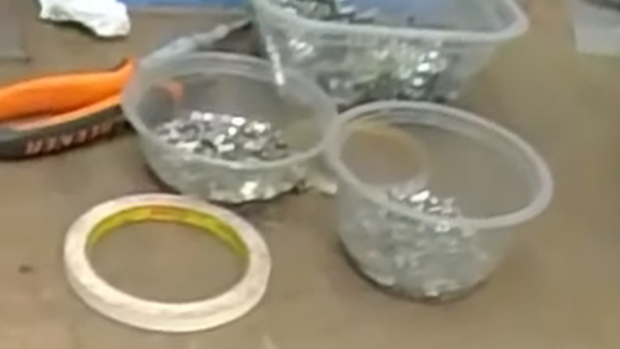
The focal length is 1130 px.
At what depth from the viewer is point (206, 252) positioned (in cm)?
56.3

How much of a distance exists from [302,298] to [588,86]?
0.415 metres

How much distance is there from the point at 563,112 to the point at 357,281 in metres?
0.377

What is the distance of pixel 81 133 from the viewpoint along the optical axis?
0.618 metres

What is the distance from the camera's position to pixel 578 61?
0.866 metres

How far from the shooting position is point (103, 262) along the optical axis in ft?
1.821

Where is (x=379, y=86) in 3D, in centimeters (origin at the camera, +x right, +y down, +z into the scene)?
(4.3, -5.5, 69.6)

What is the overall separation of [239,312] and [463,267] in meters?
0.121

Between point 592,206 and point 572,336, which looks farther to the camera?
point 592,206

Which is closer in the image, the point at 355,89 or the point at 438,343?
the point at 438,343

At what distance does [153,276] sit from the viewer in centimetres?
54.5

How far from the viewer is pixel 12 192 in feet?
1.935

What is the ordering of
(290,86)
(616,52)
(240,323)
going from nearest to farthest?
(240,323) < (290,86) < (616,52)

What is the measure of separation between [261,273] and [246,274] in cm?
1.1

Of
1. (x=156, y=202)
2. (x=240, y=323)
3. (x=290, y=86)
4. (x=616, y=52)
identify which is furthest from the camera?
(x=616, y=52)

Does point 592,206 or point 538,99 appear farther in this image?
point 538,99

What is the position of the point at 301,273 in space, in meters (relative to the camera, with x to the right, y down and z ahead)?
(-0.004, 0.050, 0.572)

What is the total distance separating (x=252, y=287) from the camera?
545 mm

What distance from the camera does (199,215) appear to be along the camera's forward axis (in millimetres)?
580

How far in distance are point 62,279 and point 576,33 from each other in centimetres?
47.1

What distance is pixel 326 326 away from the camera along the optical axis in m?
0.545

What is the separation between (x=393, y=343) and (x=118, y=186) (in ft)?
0.555

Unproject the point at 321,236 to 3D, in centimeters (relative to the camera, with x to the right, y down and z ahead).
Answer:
(0.6, 3.3, 60.1)
